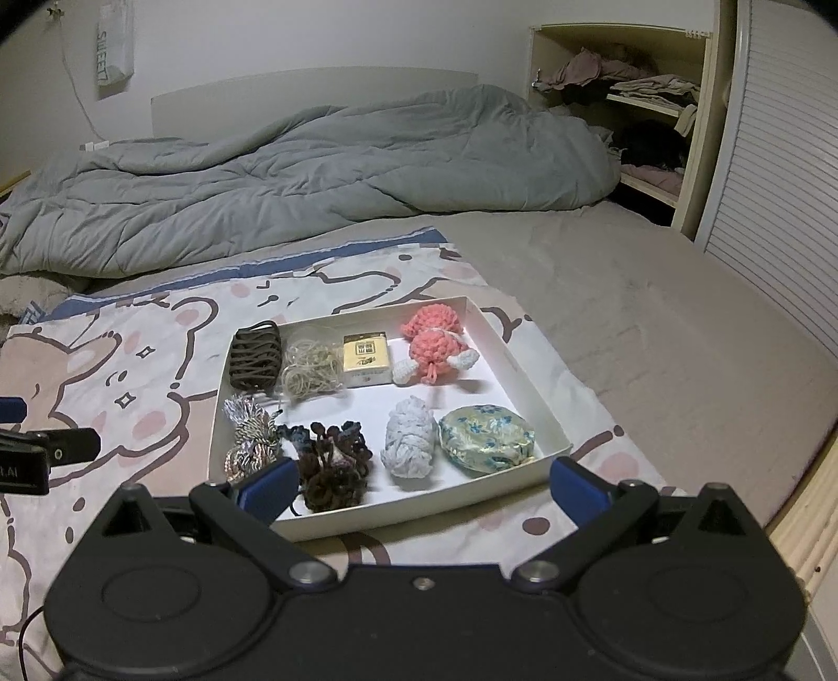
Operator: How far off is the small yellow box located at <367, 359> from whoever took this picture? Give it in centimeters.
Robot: about 44.4 cm
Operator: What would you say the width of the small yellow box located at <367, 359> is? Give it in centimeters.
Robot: about 5.5 cm
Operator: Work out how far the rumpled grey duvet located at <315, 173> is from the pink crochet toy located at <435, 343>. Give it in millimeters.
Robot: about 628 mm
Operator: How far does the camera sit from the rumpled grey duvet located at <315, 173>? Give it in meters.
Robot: about 0.809 m
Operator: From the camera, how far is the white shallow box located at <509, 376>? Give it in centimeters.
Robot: about 43.2 cm
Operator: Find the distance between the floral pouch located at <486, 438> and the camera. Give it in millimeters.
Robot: about 347 mm
